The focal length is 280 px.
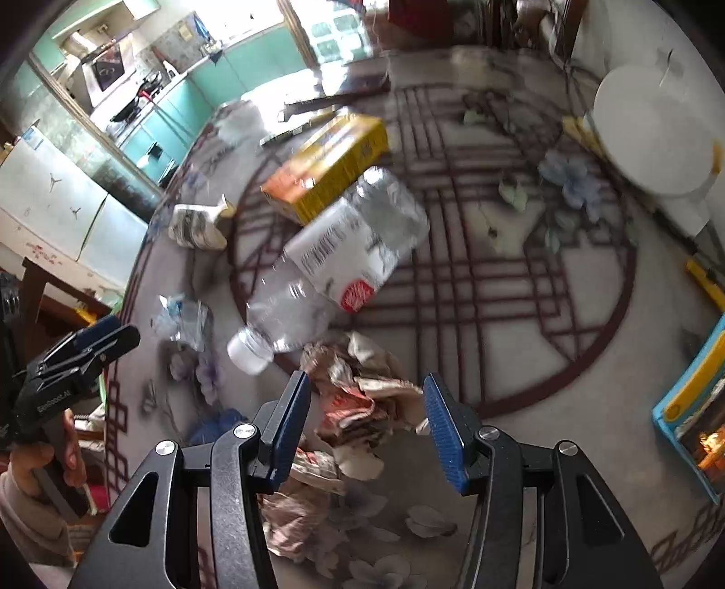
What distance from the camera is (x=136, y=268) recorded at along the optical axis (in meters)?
0.333

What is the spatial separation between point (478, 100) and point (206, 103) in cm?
279.8

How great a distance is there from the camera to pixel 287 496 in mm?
122

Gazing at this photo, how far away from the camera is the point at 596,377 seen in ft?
0.476

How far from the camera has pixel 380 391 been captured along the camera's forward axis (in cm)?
14.1

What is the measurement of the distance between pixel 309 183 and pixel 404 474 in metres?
0.238

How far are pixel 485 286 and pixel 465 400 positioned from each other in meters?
0.083

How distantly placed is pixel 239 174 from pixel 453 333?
33.8cm

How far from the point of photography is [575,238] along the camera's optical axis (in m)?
0.184

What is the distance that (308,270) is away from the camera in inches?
6.81

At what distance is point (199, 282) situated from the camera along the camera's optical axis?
27.0 cm

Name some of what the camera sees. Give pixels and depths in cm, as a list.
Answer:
- crumpled paper [363,398]: 14.1 cm

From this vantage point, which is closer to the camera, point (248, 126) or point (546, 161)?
point (546, 161)

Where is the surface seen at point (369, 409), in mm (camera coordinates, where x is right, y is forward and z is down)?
(3, 136, 52)

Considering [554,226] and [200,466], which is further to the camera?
[554,226]

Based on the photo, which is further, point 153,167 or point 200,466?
point 153,167

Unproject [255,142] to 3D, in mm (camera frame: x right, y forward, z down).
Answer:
(-165, 353, -249)

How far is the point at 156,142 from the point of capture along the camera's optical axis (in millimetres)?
1382
